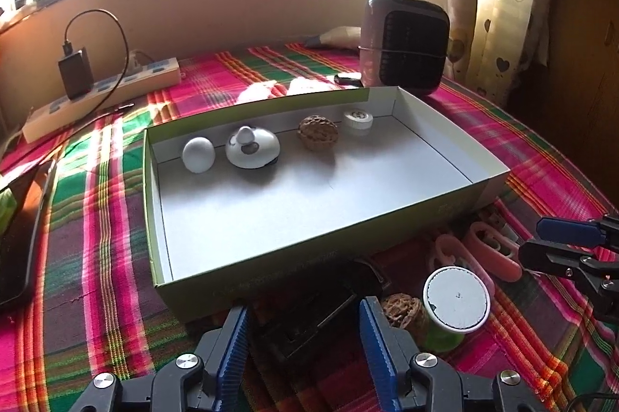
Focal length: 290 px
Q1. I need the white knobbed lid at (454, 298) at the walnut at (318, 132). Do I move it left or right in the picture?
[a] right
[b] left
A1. [b] left

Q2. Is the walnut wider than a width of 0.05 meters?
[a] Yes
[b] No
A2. [b] No

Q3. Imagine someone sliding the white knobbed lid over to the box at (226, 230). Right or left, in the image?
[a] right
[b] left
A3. [b] left

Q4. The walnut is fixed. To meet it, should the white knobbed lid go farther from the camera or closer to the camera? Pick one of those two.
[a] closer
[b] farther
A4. [b] farther

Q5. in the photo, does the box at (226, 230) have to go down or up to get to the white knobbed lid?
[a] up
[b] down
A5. [b] down

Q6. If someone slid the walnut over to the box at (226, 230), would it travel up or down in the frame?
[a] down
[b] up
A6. [a] down

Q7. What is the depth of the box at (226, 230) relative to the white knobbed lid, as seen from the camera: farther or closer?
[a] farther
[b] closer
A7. [a] farther

